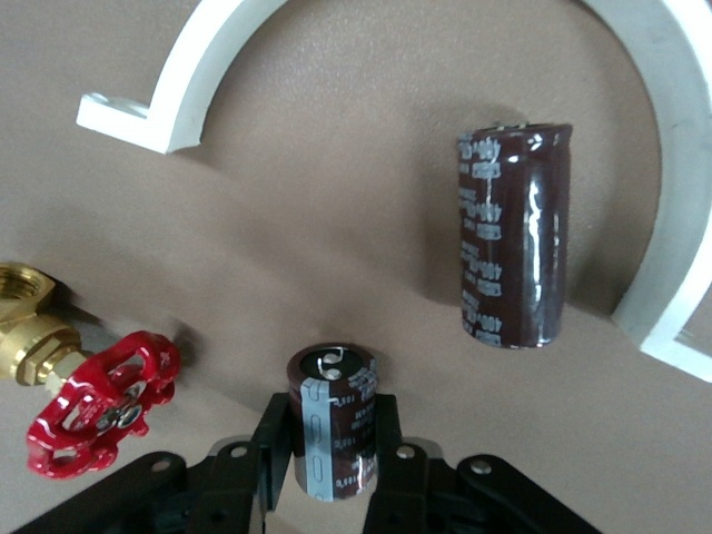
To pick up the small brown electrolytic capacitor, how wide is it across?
Best guess: 1.1 inches.
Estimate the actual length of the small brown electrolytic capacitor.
About 2.1 inches.
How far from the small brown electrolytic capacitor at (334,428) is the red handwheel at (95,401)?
~2.8 inches
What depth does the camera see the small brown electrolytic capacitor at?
It's 5.5 inches away.
